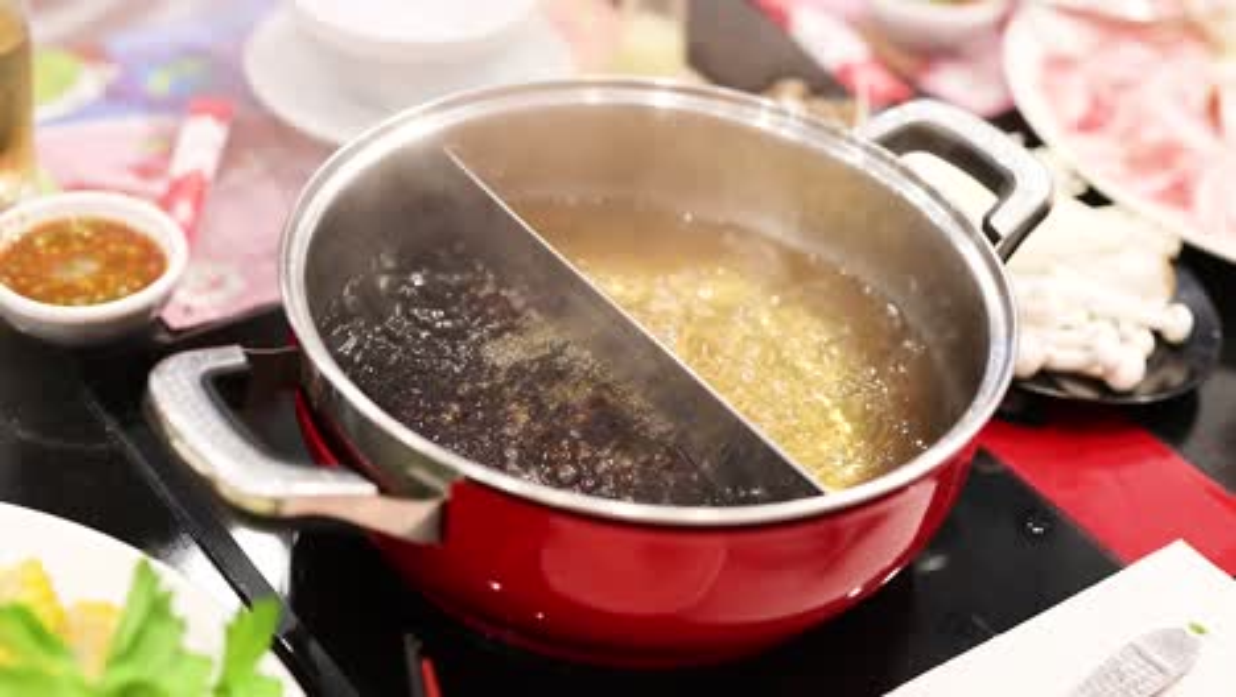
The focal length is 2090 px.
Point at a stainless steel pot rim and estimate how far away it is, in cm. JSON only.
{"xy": [677, 101], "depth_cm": 92.3}
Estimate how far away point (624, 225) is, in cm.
96.0
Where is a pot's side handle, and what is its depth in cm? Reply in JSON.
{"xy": [262, 468], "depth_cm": 71.2}
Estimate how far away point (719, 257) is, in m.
0.953
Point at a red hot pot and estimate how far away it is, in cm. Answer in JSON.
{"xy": [624, 542], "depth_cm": 71.9}
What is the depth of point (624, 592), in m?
0.739
